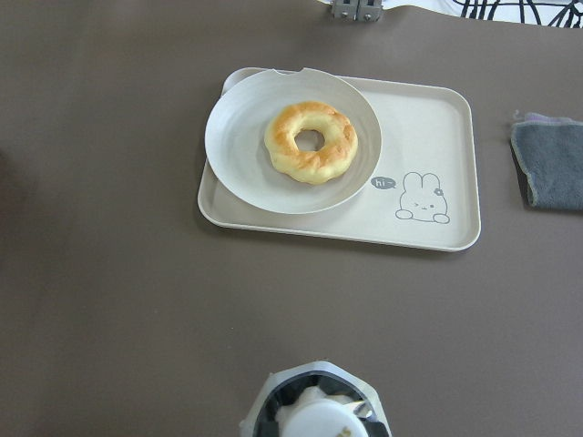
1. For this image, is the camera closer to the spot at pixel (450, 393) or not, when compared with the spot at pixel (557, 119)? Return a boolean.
true
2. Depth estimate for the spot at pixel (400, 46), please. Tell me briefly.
The spot at pixel (400, 46) is at a depth of 0.572 m.
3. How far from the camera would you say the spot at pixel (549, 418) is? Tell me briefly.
The z-distance from the camera to the spot at pixel (549, 418) is 0.386 m.
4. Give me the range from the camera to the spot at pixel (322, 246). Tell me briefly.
The spot at pixel (322, 246) lies at roughly 0.448 m from the camera.
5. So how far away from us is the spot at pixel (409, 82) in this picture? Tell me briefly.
Relative to the camera, the spot at pixel (409, 82) sits at a depth of 0.546 m.
